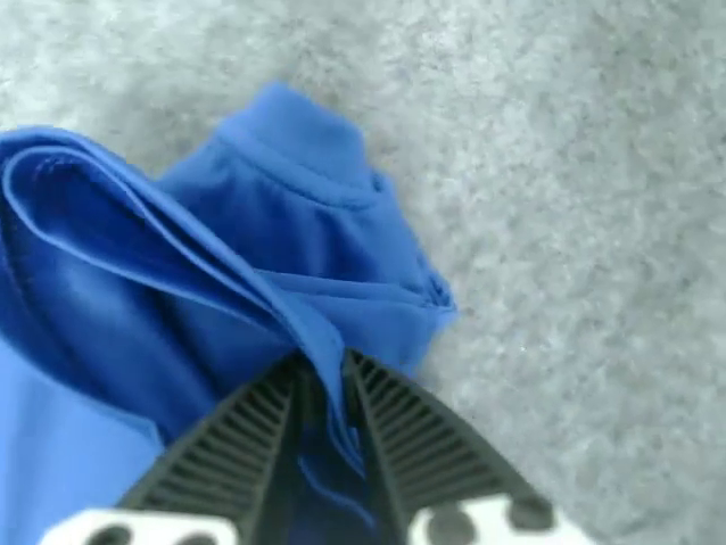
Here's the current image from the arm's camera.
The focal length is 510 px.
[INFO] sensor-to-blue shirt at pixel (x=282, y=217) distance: 15.1 cm
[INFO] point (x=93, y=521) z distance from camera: 7.2 cm
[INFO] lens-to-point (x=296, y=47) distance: 19.0 cm
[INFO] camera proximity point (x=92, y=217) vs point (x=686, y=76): Point (x=92, y=217)
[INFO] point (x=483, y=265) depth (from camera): 18.1 cm
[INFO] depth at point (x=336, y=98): 18.8 cm
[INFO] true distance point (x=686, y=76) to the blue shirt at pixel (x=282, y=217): 15.9 cm
